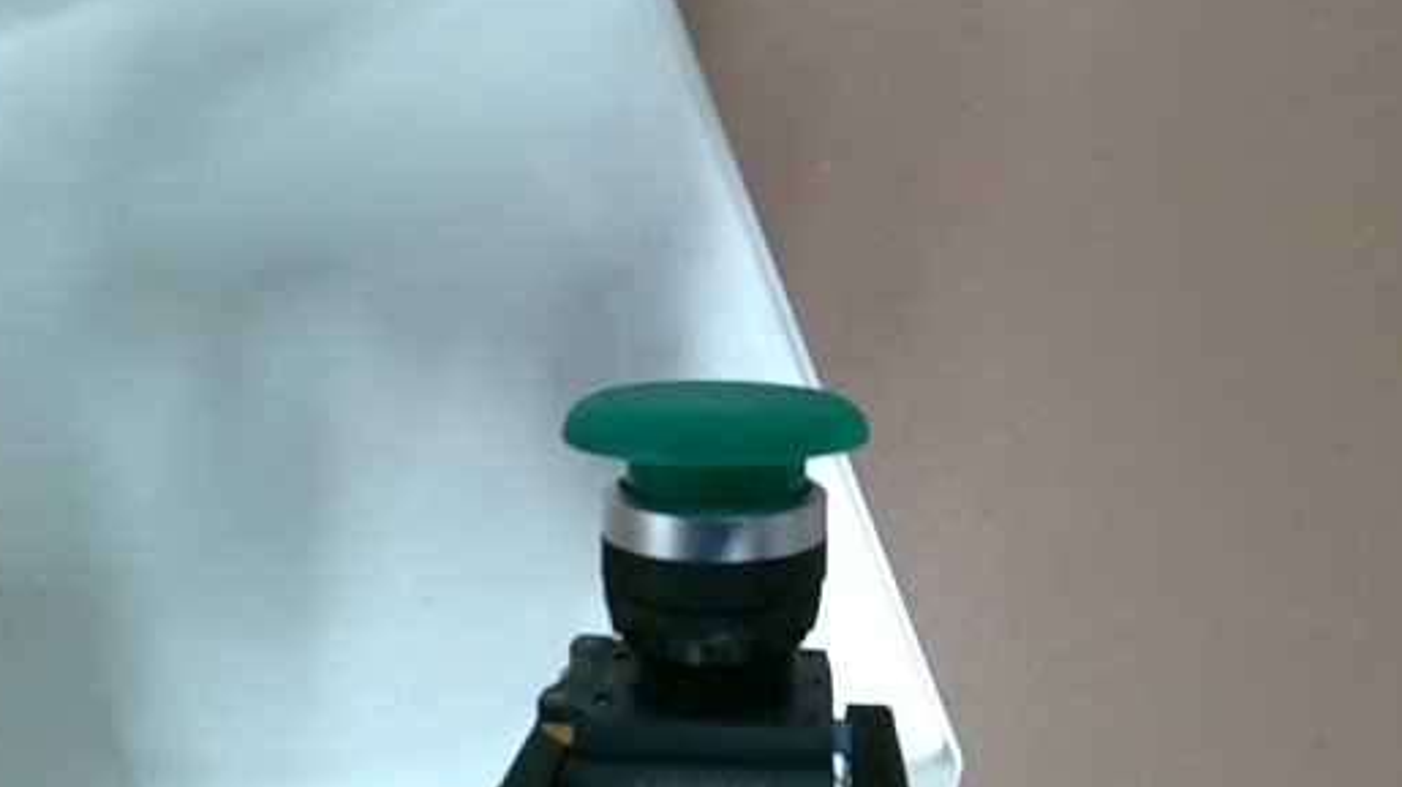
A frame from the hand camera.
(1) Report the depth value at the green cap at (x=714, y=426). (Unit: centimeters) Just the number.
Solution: 13.4
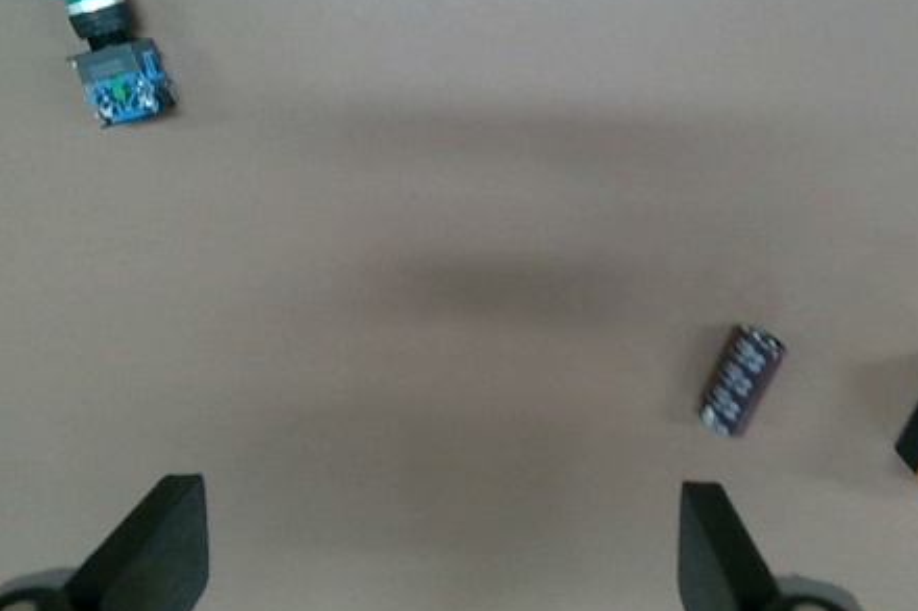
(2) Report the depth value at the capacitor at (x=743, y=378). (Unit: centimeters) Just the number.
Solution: 47.5
